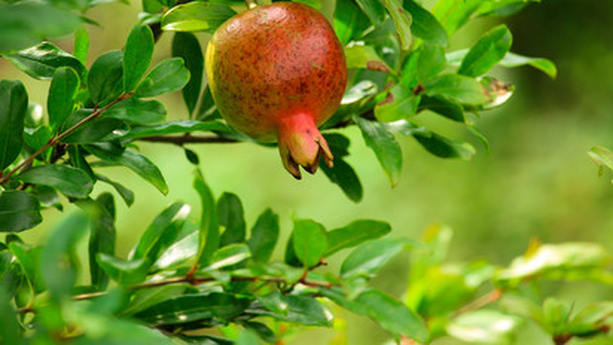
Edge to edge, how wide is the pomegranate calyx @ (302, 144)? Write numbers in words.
two centimetres
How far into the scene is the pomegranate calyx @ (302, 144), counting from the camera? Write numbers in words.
fifty-nine centimetres
